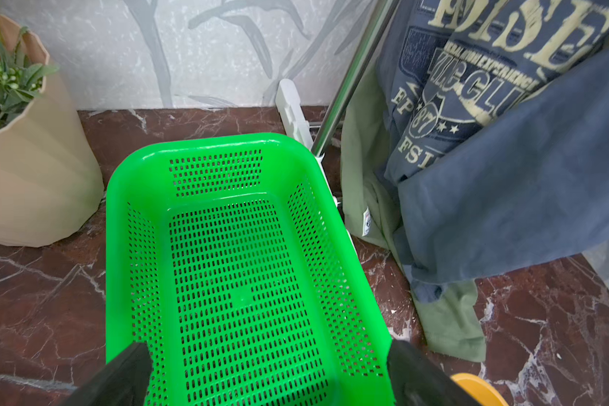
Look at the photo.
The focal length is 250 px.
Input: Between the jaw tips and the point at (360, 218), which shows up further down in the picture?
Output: The jaw tips
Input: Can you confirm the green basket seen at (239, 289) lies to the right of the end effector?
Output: No
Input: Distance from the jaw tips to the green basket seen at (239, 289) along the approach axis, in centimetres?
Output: 20.0
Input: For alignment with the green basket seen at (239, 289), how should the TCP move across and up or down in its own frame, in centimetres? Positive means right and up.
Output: -4.1, -15.2
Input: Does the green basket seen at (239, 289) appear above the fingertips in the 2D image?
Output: Yes
